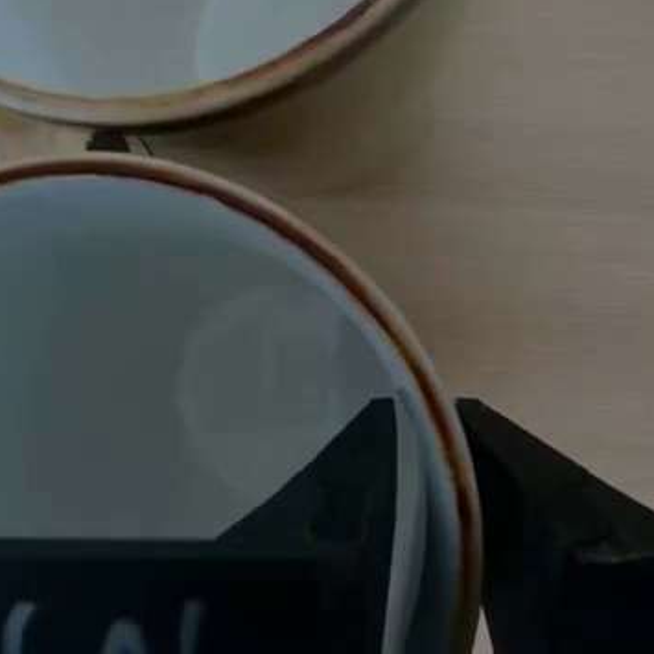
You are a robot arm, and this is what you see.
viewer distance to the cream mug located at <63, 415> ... 13.2 centimetres.
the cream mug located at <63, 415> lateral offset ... Left 8.1 centimetres.
